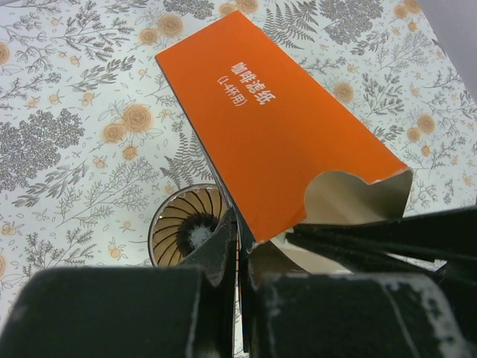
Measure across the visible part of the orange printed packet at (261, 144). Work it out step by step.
True span ≈ 5.4 cm
Edges: (217, 169), (338, 101)
Apparent span = √((338 - 217)² + (169 - 101)²) = 139 px
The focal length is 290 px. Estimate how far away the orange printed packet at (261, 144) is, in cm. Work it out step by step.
Depth = focal length · true span / apparent span = 290 · 5.4 / 139 = 11.3 cm
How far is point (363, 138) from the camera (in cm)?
10.4
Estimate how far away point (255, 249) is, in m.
0.09
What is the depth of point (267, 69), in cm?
13.3
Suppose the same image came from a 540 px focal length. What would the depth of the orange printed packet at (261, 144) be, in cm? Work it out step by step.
Depth = focal length · true span / apparent span = 540 · 5.4 / 139 = 21.0 cm
